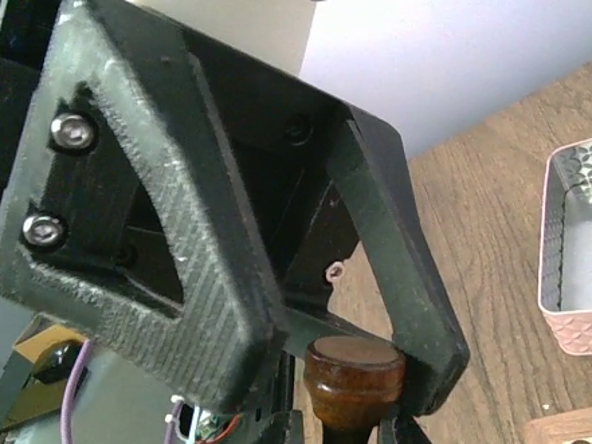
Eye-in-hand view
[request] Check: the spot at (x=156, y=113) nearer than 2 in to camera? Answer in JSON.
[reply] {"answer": false}
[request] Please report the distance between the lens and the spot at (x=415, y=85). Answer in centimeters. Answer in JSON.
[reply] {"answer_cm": 66.8}
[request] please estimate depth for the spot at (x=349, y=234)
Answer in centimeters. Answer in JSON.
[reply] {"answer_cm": 14.5}
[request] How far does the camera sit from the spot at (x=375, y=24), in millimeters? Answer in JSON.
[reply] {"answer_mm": 628}
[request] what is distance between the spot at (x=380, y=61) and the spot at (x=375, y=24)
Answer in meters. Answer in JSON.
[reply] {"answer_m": 0.044}
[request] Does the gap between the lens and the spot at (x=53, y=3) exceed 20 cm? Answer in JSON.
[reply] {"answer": false}
